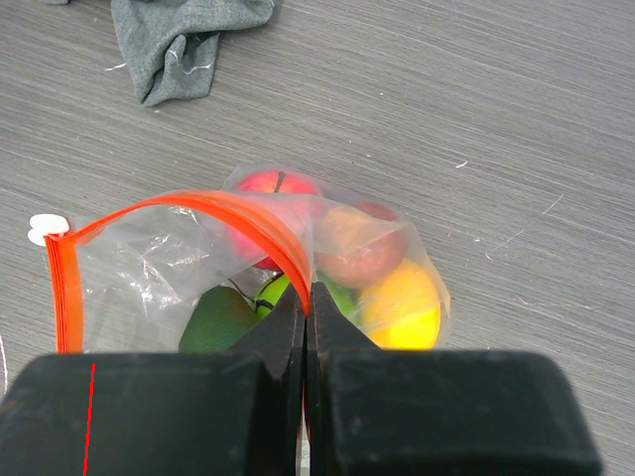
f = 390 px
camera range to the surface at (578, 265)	35.2 cm
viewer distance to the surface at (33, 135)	36.1 cm
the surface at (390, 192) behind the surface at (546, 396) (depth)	32.7 cm
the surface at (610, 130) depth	37.1 cm
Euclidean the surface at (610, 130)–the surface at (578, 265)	13.8 cm
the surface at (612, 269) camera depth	35.2 cm
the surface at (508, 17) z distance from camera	38.6 cm
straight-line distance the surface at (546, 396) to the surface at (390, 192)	33.6 cm
